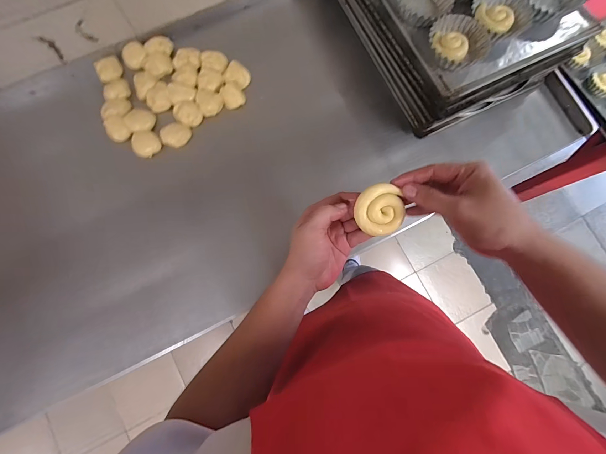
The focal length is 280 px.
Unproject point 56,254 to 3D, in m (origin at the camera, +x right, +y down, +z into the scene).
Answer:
(-0.690, 0.076, 0.789)

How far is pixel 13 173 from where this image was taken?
682mm

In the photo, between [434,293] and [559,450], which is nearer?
[559,450]

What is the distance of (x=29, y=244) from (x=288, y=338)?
0.76 metres

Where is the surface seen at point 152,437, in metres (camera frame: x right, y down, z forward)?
(-0.137, 0.192, 0.257)

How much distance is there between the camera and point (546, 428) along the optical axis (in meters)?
0.16

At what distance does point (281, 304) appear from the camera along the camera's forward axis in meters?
0.34

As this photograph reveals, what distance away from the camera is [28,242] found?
701mm

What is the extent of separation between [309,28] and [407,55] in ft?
0.91

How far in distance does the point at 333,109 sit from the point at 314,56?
136 mm

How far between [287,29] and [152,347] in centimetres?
74.5

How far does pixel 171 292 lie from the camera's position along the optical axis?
1.804 ft

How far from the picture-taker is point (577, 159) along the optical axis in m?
1.05

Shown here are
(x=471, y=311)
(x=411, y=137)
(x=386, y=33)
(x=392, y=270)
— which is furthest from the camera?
(x=392, y=270)

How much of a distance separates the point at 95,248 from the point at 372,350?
90.6cm

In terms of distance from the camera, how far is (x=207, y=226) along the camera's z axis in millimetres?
664

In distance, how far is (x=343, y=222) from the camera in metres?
0.37

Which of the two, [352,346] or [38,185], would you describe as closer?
[352,346]

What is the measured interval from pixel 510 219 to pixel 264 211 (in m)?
0.53

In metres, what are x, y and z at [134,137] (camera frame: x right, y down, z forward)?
(-0.347, -0.184, 0.581)

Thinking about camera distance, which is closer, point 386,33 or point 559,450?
point 559,450

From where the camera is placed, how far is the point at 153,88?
1.930 feet

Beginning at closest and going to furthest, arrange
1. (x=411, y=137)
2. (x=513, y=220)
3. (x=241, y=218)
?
1. (x=513, y=220)
2. (x=411, y=137)
3. (x=241, y=218)
